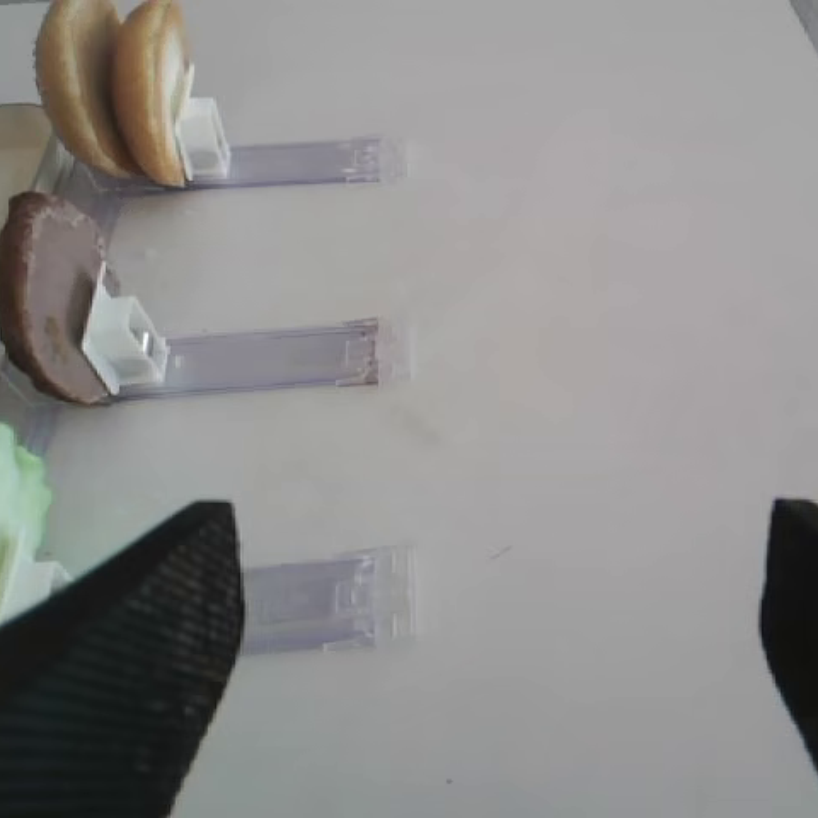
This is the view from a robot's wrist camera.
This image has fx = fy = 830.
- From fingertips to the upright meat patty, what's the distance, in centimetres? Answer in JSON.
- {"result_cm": 25.8}
